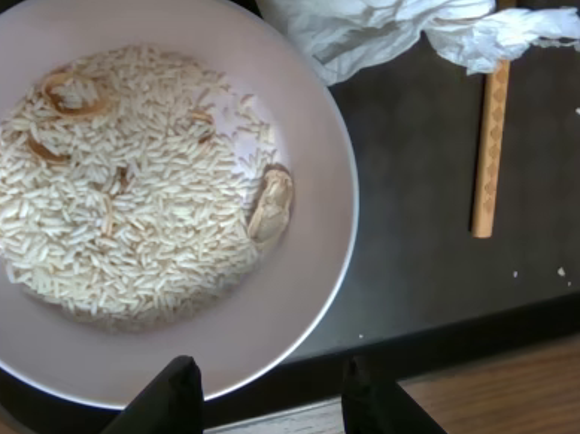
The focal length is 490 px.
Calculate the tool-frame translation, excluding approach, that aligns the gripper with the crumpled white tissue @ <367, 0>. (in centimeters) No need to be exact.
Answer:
Go 3 cm to the right and 6 cm up.
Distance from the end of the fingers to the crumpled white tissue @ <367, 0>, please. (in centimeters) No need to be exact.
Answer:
Estimated at 12 cm.
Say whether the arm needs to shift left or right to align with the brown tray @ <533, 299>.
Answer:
That's right.
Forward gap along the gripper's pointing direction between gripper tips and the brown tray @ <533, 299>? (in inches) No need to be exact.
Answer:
I'd say 4 in.
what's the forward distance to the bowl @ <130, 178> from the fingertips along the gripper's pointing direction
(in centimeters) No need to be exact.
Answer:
8 cm from the fingertips.
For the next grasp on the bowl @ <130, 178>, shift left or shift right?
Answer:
That's left.
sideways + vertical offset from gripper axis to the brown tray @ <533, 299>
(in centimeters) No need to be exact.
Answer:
In the end effector's frame, pointing the fingers straight at the brown tray @ <533, 299> calls for a shift of 12 cm to the right and 5 cm down.
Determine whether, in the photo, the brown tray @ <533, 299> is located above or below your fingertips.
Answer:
In the photo, the brown tray @ <533, 299> is above the fingertips.
